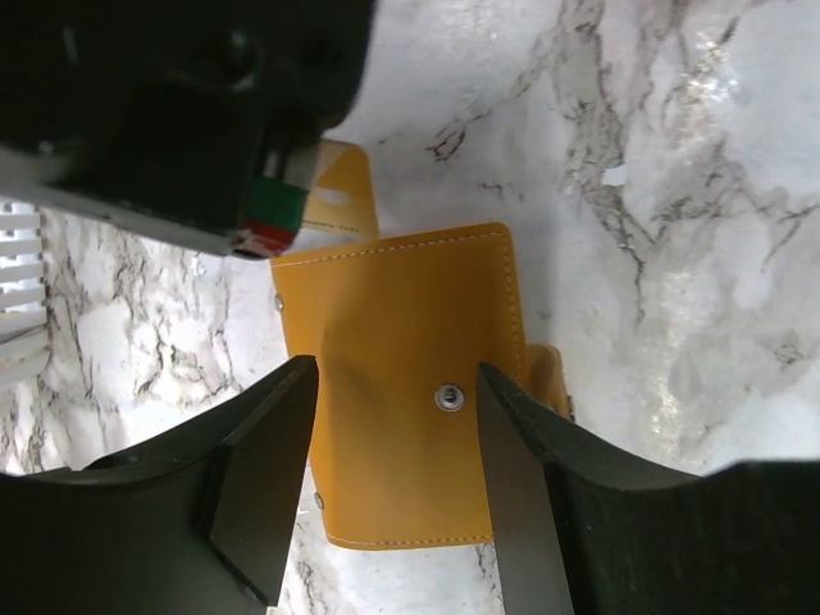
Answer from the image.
How far apart are the jaw tips and the white basket @ (x=23, y=336)? Measure in m.
Answer: 0.157
